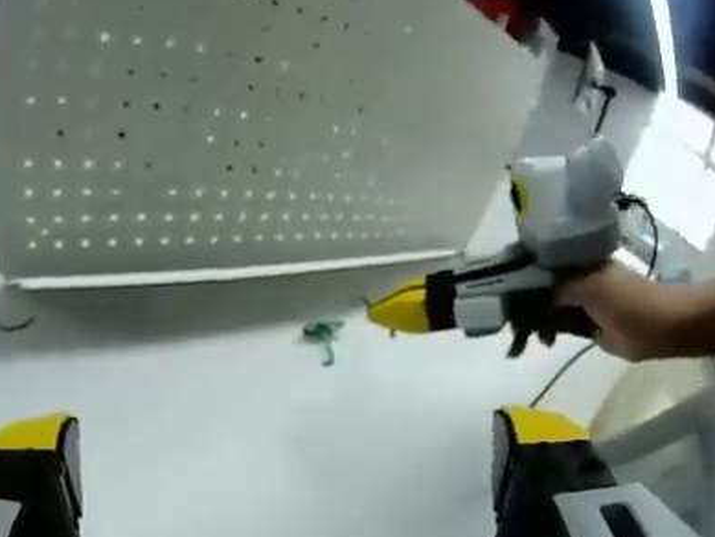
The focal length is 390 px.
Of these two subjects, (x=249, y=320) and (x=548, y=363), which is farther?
(x=548, y=363)

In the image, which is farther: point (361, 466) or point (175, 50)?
point (361, 466)

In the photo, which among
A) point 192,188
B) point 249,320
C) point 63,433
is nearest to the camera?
point 63,433

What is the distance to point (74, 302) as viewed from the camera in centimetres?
28.6

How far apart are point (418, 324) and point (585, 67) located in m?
2.194

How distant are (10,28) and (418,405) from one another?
46.5 cm

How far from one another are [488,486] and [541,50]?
16.959 ft

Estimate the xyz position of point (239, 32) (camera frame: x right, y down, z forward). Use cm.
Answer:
(-8.7, -18.8, 26.0)

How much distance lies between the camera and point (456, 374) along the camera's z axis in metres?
0.420

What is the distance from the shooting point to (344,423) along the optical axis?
1.024 ft

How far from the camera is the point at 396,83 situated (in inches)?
15.31

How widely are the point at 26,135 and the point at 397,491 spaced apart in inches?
15.62

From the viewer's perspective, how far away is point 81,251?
0.938ft

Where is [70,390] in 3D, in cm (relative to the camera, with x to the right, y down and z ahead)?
(-20.5, 9.7, 22.2)

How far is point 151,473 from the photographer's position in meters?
0.208

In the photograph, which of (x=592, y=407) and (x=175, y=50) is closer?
(x=175, y=50)

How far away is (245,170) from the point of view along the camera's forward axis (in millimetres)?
345

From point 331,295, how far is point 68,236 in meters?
0.293

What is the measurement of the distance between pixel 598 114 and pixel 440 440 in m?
2.274

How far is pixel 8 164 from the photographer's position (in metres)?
0.200

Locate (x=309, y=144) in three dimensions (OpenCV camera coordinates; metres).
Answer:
(-0.045, -0.123, 0.372)

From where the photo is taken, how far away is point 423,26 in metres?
0.364

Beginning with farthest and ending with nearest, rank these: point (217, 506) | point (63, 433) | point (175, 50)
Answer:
1. point (175, 50)
2. point (217, 506)
3. point (63, 433)
